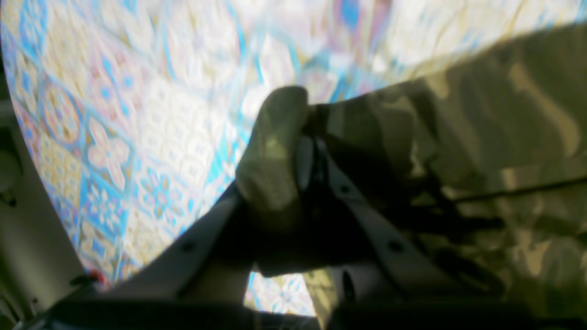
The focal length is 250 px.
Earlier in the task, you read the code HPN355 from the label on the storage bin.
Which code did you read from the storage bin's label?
I read the code HPN355 from the label.

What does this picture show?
It shows dark olive-green fabric and a blurry dark shape in front of a colourful tile-patterned surface.

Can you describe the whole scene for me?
A pale surface with a colourful tile-like pattern fills much of the view, with dark olive-green fabric lying across the right side. A dark, out-of-focus shape covers the lower middle, and the left edge looks dark beyond the patterned surface.

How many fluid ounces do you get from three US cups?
Three US cups equal 24 US fluid ounces.

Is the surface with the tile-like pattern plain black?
No, it is mostly pale, with blue, orange and pink decorative designs.

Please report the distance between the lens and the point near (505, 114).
Looking through the camera, the point near (505, 114) is about 5.2 inches away.

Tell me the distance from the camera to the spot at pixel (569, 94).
The depth of the spot at pixel (569, 94) is 4.7 inches.

